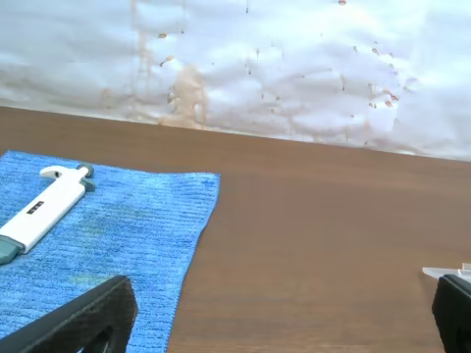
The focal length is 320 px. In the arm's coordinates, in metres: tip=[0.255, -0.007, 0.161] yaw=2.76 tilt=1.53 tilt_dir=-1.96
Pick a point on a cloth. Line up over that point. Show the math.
Cloth: at (128, 231)
Going straight down, the gripper lands: below the picture
Gap right in the picture ≈ -0.150 m
Gap up in the picture ≈ 0.191 m
Picture right, in the arm's axes = (cos(yaw), sin(yaw)) = (cos(2.76), sin(2.76)) = (-0.928, 0.372)
Picture up, in the arm's axes = (-sin(yaw), cos(yaw)) = (-0.372, -0.928)
Move = gap right * picture right + gap up * picture up = -0.150 * (-0.928, 0.372) + 0.191 * (-0.372, -0.928) = (0.068, -0.233) m
Target = tip + move = (0.255, -0.007) + (0.068, -0.233) = (0.323, -0.240) m
Distance to move = sqrt(0.068^2 + (-0.233)^2) = 0.243 m
Lined up before moving (within 0.02 m)? 0.243 >= 0.02, so no
